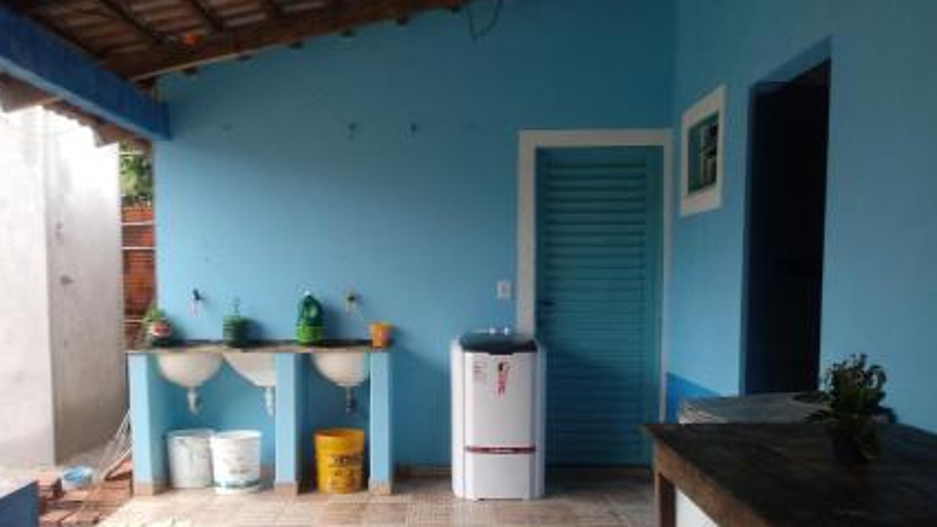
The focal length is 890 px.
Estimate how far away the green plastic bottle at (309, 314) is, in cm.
577.3
